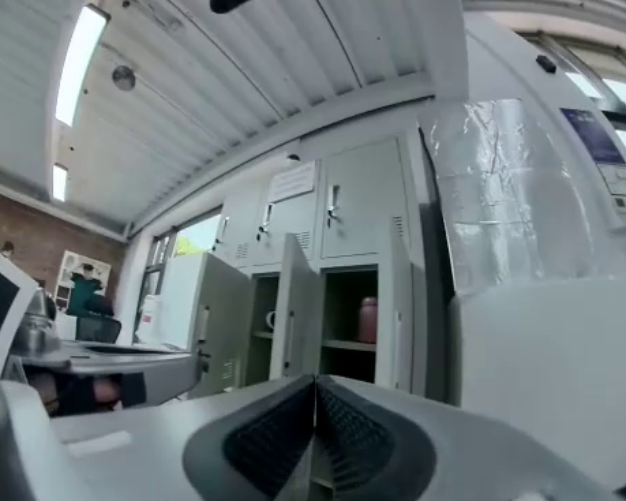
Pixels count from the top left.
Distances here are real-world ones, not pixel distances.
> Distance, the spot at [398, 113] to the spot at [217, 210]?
roughly 225.3 centimeters
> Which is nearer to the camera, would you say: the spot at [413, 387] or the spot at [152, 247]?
the spot at [413, 387]
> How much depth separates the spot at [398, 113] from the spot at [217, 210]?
roughly 126.2 centimeters
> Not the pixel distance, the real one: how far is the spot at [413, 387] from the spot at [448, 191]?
roughly 51.4 centimeters
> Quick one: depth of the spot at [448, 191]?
roughly 51.0 centimeters
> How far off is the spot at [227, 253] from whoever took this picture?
roughly 86.1 centimeters
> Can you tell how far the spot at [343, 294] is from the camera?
roughly 73.0 centimeters
